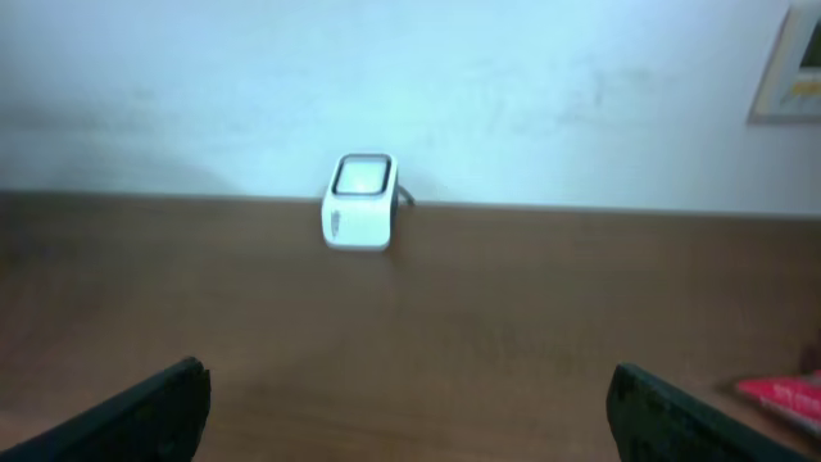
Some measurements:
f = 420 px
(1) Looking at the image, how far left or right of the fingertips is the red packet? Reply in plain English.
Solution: The arm's lateral step to align the jaws with the red packet is 0.268 m to the right.
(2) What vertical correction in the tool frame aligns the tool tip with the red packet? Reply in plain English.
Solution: In tool coordinates, the vertical delta from the gripper's pointing axis to the red packet is 0.156 m down.
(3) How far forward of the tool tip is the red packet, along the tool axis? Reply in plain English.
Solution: The remaining forward travel before the fingers are even with the red packet is 0.147 m.
